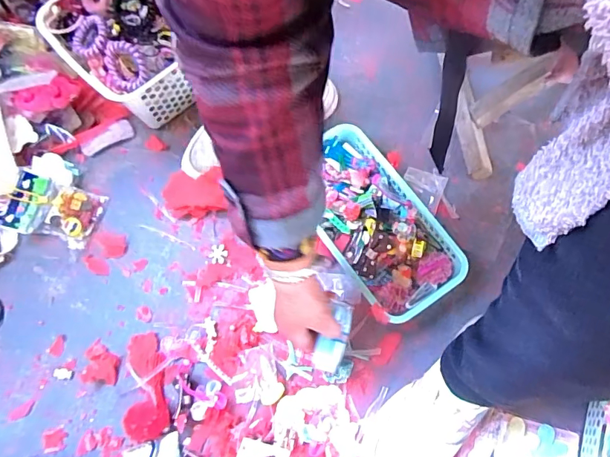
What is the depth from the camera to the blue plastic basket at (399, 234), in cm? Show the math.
Opposite edges: (326, 130), (451, 291)
Real span parallel to the image plane: about 26.8 cm
Span in pixels = sqrt((451 - 326)^2 + (291 - 130)^2) = 204 px
Focal length: about 450 px
Distance from the camera = focal length * real span / span in pixels = 450 * 26.8 / 204 = 59.1 cm
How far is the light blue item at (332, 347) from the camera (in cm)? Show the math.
Opposite edges: (342, 301), (324, 372)
Real span parallel to the image plane: about 8.4 cm
Span in pixels = sqrt((342 - 324)^2 + (372 - 301)^2) = 73 px
Distance from the camera = focal length * real span / span in pixels = 450 * 8.4 / 73 = 51.8 cm
